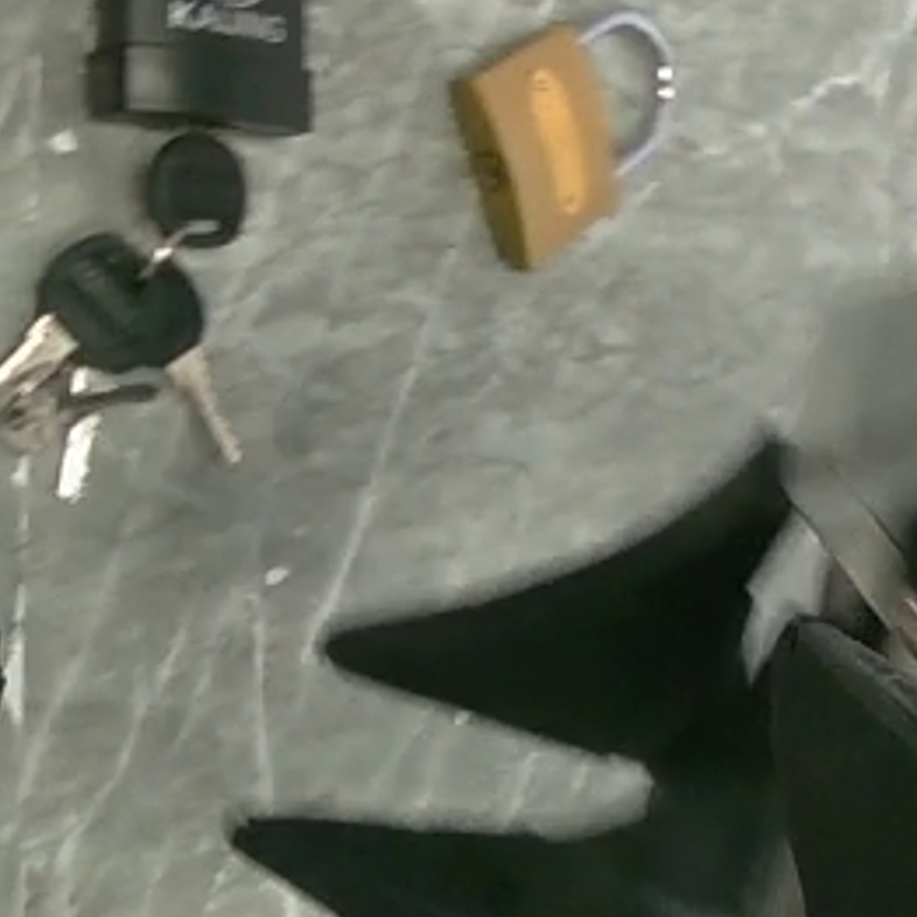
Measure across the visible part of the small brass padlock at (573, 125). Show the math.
Real size ≈ 6.7 cm
Opposite edges: (544, 25), (601, 217)
Apparent size = sqrt((601 - 544)^2 + (217 - 25)^2) = 200 px
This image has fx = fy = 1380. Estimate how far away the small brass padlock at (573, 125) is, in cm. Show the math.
Depth = focal length * real size / apparent size = 1380 * 6.7 / 200 = 46.2 cm
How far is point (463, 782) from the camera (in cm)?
49.8
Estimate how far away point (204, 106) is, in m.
0.34
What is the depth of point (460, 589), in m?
0.48
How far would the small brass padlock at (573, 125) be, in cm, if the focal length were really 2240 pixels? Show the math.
Depth = focal length * real size / apparent size = 2240 * 6.7 / 200 = 75.0 cm
